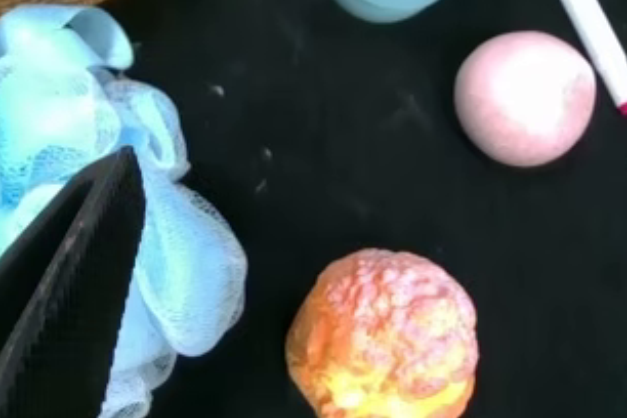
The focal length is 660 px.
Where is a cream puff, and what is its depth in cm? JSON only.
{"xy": [382, 343], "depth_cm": 23.6}
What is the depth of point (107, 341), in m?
0.103
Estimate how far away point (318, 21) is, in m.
0.334
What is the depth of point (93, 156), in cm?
18.2
